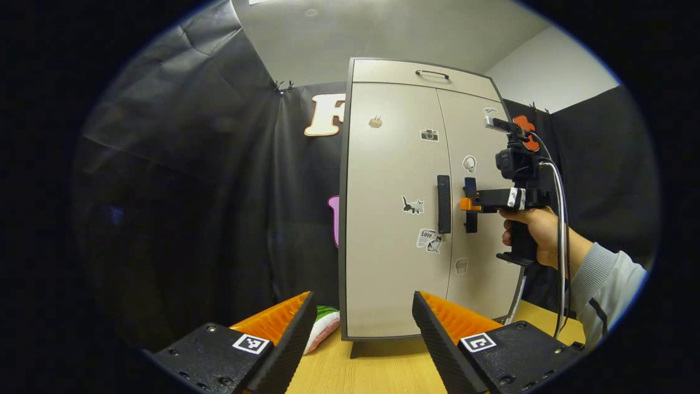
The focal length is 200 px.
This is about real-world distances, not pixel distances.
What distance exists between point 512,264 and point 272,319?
58.7 centimetres

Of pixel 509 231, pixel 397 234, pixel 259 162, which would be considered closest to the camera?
pixel 509 231

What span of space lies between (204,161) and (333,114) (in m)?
0.60

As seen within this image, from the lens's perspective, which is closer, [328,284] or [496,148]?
[496,148]

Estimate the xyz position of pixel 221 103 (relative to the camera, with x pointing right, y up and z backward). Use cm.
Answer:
(-40.8, 33.8, -46.5)

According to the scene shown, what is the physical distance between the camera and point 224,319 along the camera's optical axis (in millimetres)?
436

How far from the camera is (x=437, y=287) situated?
0.39 metres

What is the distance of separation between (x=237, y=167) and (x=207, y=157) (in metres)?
0.17

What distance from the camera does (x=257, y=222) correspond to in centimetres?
75.7

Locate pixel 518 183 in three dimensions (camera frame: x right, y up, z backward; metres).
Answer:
(0.265, 0.030, -0.231)

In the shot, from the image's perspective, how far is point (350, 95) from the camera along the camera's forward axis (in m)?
0.47

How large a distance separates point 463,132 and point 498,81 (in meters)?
1.77

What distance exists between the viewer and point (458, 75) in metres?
0.48

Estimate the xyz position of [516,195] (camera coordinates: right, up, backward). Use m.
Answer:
(0.228, 0.007, -0.203)

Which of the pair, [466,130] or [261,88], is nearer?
[466,130]

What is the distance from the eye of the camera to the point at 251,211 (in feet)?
2.34

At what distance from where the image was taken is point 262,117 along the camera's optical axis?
0.76 meters

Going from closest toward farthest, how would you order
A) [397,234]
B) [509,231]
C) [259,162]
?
[509,231] → [397,234] → [259,162]

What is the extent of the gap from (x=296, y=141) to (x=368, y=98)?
0.50 m

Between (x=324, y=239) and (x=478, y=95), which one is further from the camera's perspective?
(x=324, y=239)

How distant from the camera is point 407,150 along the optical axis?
17.01 inches

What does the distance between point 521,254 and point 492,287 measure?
259mm

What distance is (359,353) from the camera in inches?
16.82
